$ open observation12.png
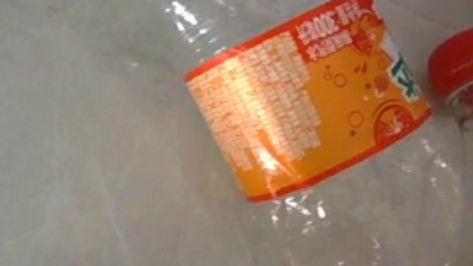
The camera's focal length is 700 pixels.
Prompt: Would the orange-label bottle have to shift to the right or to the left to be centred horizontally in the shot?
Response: left

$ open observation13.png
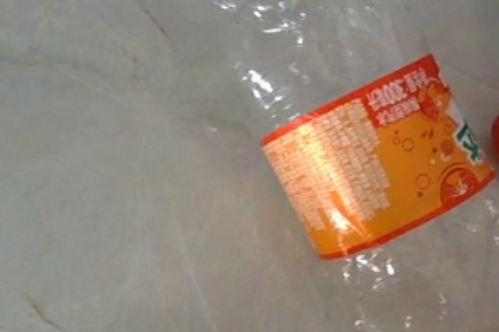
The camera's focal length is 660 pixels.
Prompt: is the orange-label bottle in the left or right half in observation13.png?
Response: right

